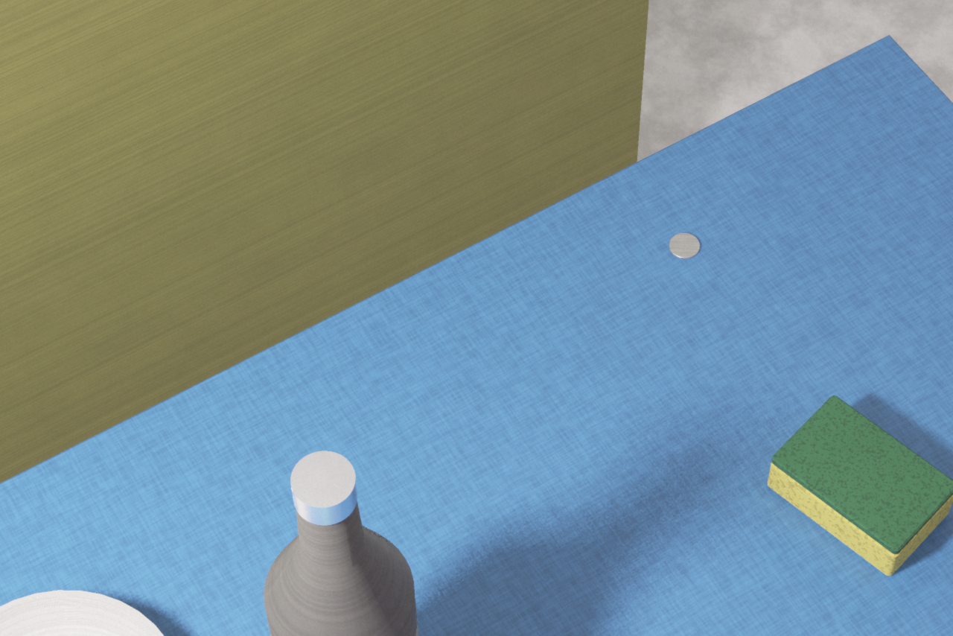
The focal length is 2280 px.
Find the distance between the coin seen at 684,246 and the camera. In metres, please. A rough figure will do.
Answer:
1.5 m
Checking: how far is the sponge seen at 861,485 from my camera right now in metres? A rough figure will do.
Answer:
1.3 m
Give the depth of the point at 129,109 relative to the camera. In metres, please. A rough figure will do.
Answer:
1.7 m
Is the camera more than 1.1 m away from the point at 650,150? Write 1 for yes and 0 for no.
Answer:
1
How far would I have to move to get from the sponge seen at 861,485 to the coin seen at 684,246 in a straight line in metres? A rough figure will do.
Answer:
0.2 m
